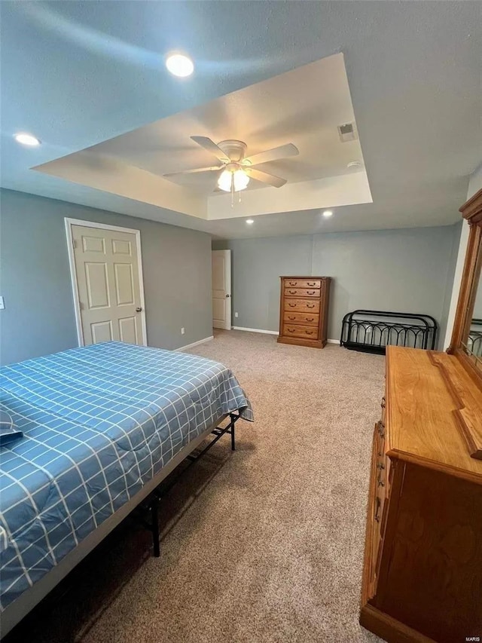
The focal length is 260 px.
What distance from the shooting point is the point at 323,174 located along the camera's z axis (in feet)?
9.85

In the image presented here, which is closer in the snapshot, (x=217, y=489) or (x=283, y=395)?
(x=217, y=489)

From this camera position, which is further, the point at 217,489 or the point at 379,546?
the point at 217,489

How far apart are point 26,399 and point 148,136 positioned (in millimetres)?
2161

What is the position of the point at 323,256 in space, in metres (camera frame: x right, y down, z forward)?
(1.67, -1.31, 5.18)

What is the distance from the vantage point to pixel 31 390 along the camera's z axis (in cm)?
155

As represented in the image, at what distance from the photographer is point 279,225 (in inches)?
171

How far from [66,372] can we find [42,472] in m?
1.07

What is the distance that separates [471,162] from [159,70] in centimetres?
215

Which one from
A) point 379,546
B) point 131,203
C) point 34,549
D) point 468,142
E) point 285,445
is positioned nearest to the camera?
point 34,549

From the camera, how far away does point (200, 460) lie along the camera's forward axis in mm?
2041

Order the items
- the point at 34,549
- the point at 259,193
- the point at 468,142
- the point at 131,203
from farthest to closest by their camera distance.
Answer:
the point at 259,193 > the point at 131,203 > the point at 468,142 > the point at 34,549

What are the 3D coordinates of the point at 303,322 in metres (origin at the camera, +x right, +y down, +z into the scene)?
(1.22, 0.01, 5.03)

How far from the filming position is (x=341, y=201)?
3.05 m

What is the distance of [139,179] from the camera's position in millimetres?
2912

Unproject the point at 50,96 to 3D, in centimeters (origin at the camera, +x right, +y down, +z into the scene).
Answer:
(-91, -108, 123)

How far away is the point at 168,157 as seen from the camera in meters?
2.55

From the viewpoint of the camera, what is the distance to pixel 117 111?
1349 millimetres

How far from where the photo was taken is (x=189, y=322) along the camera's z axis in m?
4.93

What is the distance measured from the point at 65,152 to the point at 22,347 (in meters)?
2.06

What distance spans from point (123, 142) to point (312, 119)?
1616mm

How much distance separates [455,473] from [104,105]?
213 centimetres
